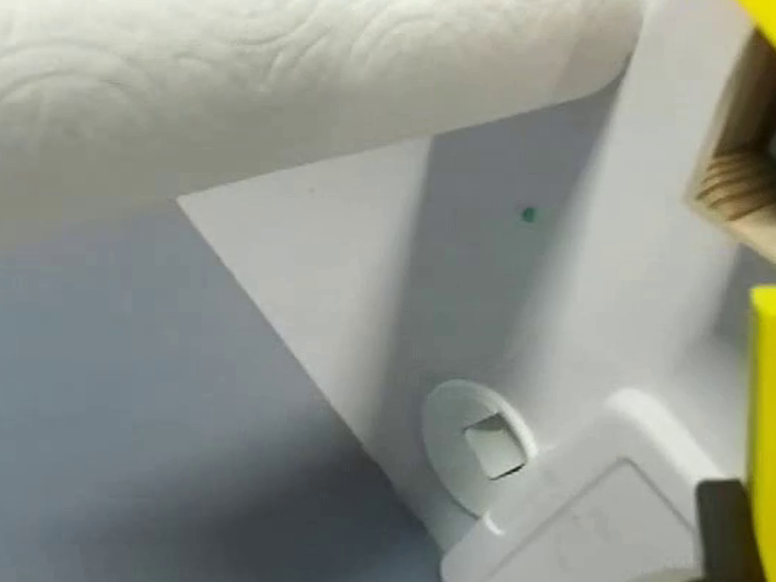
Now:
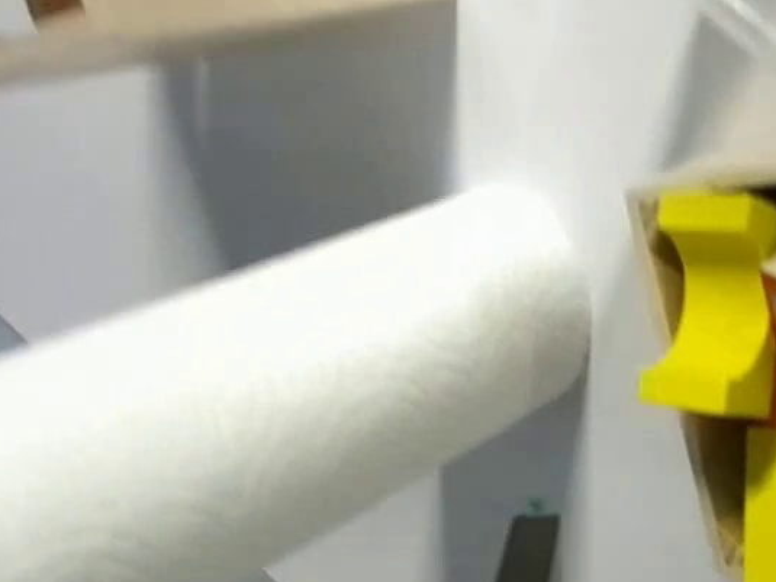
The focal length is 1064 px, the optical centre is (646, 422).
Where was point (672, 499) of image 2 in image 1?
[677, 236]
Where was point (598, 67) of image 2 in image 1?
out of view
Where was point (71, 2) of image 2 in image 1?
out of view
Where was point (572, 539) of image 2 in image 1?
[555, 259]
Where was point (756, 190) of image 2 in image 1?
out of view
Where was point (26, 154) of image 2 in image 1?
out of view
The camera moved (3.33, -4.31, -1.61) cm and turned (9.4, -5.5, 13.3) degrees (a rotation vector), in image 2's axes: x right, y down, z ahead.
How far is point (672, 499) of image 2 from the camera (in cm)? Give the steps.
Same point in image 1: (677, 236)
Lens distortion: small
Without the rotation = (677, 236) rotated by (-9.4, 5.5, -13.3) degrees = (755, 397)
Shift in y = 397 - 499 = -102 px
Pixels from centre = 397 - 422 = -25 px
Depth = (focal length * move down - pixels from centre * move ahead) / shift = (1064 * (-4.31) - (-25) * (-1.61)) / (-102) = (-4585.84 - 40.25) / (-102) = -4626.09 / (-102) = 45.4 cm
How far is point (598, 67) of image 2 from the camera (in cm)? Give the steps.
Same point in image 1: out of view, so can't triangulate
Depth by eye ≈ 38.5 cm
